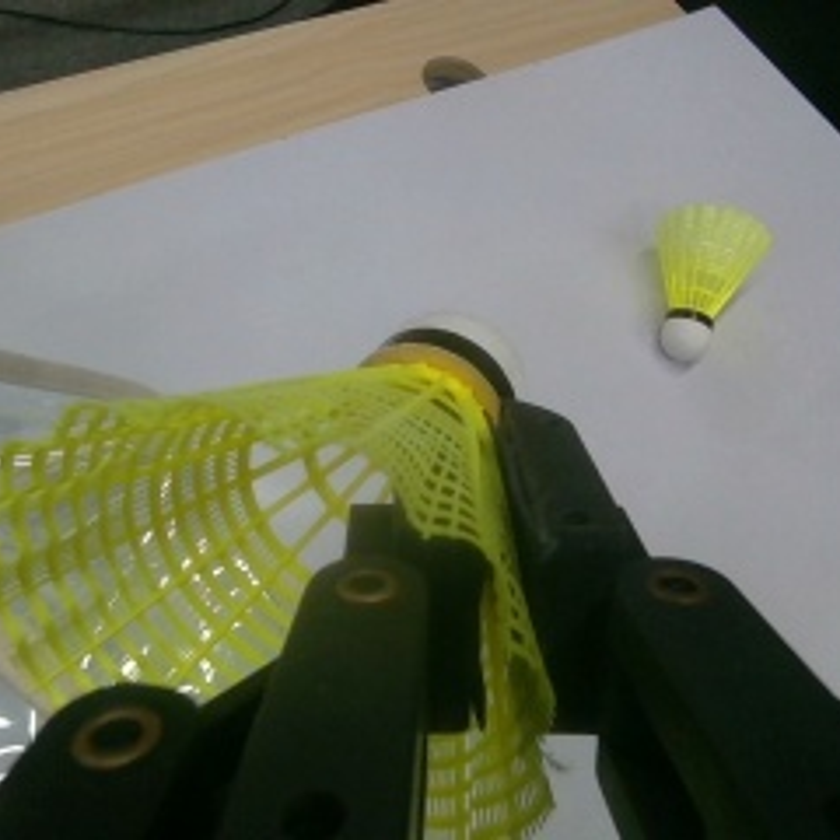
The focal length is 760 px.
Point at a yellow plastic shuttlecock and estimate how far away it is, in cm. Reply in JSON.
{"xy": [715, 239], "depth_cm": 41.5}
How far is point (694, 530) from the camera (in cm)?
38.7
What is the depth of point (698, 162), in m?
0.51
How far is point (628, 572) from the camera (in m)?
0.07
